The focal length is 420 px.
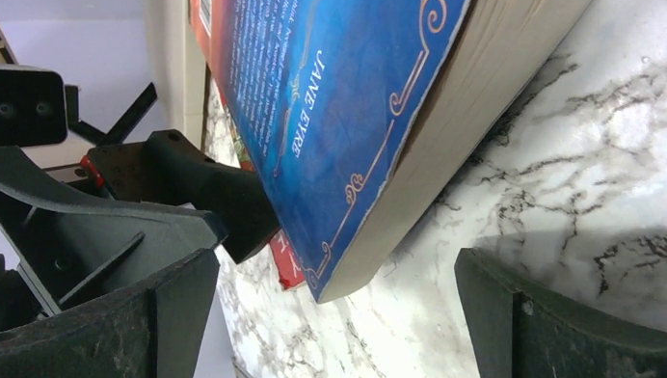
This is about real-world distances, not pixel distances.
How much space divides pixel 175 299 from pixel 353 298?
14.9cm

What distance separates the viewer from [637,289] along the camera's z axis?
0.10 metres

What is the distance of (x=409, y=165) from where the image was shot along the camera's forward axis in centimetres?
11.0

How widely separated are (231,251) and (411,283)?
0.12 m

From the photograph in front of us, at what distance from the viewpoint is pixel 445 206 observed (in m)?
0.15

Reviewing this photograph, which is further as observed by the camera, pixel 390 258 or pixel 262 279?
pixel 262 279

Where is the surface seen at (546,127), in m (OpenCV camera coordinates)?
(0.057, -0.016, 0.110)

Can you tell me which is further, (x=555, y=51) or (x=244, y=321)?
(x=244, y=321)

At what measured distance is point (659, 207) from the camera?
88 mm

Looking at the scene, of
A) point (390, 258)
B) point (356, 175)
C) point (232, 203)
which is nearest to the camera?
point (356, 175)

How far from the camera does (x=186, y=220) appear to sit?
16.1 centimetres

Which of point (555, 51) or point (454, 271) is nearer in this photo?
point (555, 51)

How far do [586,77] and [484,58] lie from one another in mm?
30

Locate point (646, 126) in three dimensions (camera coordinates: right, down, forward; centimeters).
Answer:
(6.8, -1.4, 8.8)

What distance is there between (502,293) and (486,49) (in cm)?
5.8

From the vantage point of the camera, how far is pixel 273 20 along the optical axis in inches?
6.05

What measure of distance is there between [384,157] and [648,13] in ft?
0.21

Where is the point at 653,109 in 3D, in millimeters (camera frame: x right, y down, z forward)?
(68, -17, 86)

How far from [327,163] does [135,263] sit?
0.10 meters

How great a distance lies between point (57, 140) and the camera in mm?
254

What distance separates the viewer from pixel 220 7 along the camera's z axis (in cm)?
21.1

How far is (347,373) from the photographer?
283 mm

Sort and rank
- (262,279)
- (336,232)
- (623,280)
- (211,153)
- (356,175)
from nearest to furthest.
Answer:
1. (623,280)
2. (356,175)
3. (336,232)
4. (262,279)
5. (211,153)
